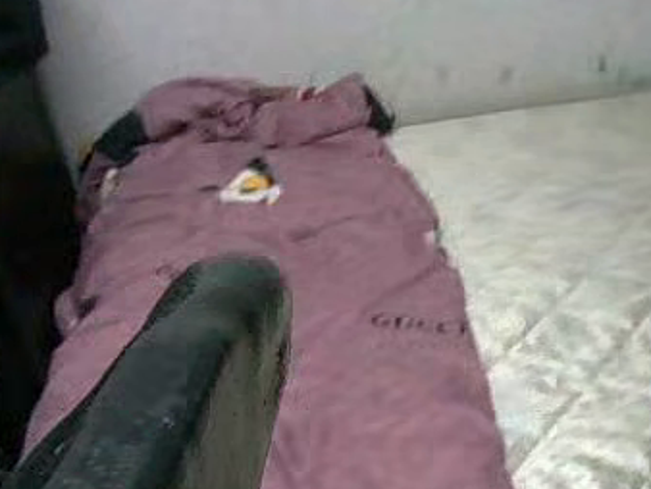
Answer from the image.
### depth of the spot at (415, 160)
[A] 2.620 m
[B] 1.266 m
B

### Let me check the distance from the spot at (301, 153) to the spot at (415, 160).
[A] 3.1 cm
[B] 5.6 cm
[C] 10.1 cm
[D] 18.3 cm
D

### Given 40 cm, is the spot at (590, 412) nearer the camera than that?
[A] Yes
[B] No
B

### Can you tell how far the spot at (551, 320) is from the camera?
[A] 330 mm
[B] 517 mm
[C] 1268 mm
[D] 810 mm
D

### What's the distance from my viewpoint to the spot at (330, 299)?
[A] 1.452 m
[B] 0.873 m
B

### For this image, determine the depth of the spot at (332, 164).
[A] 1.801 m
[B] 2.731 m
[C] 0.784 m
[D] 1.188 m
D

